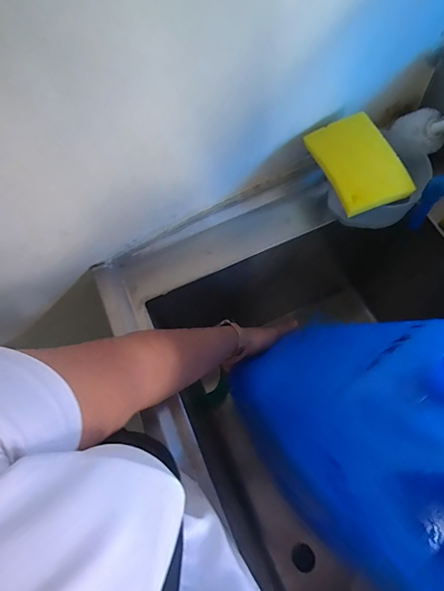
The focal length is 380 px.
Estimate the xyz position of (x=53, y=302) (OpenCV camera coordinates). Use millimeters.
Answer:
(-267, 8, 624)

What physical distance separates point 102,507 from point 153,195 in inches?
15.93

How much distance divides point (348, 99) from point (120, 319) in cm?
47.2

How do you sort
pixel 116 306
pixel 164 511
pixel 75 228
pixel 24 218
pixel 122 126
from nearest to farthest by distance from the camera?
pixel 164 511, pixel 122 126, pixel 24 218, pixel 75 228, pixel 116 306

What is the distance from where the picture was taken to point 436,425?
301mm

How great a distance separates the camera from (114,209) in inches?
20.33

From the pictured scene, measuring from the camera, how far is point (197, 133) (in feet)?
1.555

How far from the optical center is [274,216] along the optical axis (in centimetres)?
61.7

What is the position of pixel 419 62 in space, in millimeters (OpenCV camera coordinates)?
(306, -362, 560)

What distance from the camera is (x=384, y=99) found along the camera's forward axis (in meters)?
0.604

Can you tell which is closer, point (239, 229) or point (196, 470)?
point (196, 470)

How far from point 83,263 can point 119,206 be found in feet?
0.370

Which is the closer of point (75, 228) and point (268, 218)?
point (75, 228)

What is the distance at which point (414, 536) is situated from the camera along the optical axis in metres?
0.344

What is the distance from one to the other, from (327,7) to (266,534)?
88.1cm

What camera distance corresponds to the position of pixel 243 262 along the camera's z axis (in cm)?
60.1

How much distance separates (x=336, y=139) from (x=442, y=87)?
18.8 centimetres

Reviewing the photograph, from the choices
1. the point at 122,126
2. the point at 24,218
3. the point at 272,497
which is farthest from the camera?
the point at 272,497

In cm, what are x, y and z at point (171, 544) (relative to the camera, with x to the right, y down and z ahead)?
(-3.0, 14.9, 24.1)

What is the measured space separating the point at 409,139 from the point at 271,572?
0.819 m

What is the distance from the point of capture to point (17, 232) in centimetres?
47.0

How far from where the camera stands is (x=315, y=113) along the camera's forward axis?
537mm

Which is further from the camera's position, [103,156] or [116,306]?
[116,306]
